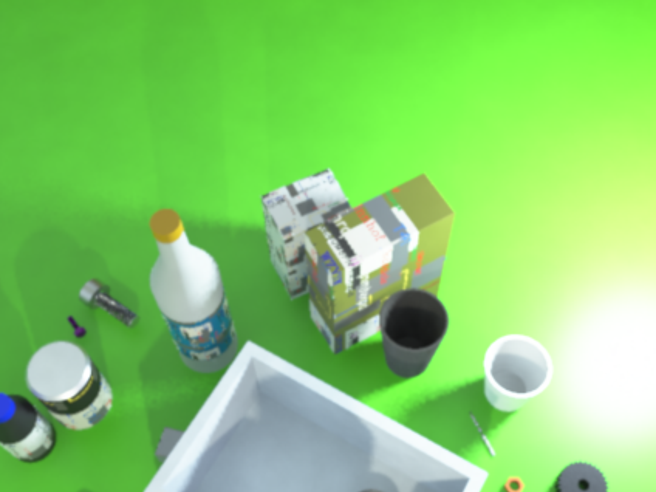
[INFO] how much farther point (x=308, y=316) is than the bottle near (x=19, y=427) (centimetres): 16.9
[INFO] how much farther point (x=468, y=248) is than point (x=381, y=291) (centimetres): 15.9
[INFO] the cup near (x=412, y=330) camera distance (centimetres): 107.8
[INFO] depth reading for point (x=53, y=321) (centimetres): 111.9
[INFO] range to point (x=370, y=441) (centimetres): 97.6
